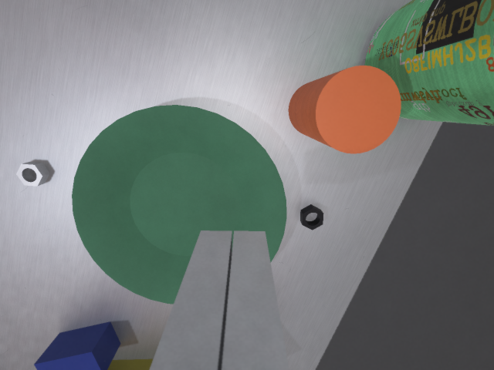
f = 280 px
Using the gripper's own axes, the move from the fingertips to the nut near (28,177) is 15.5 centimetres left, 1.4 centimetres up and 8.8 centimetres forward.
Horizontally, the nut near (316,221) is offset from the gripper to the right.
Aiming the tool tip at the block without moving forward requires 12.5 centimetres left and 12.2 centimetres down.
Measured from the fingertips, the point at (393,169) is 15.2 centimetres away.
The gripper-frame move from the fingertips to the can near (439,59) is 8.8 centimetres right, 8.3 centimetres up and 1.2 centimetres forward.
